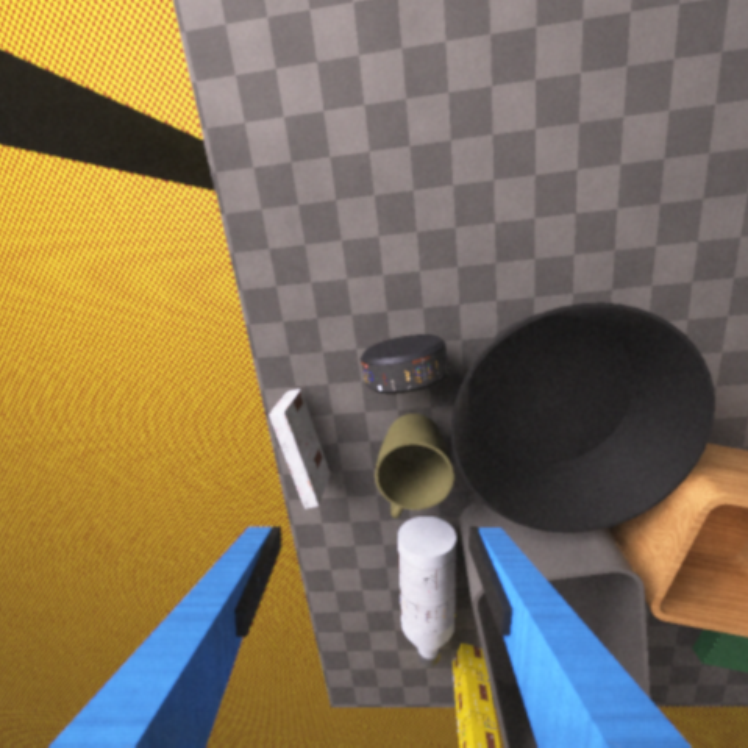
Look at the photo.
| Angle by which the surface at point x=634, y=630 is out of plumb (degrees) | 1° |
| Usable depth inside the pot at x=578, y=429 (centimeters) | 8.4 centimeters |
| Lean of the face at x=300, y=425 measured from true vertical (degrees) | 0° |
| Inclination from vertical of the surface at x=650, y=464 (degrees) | 15° |
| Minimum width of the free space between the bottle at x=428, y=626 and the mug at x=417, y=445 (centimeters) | 4.3 centimeters |
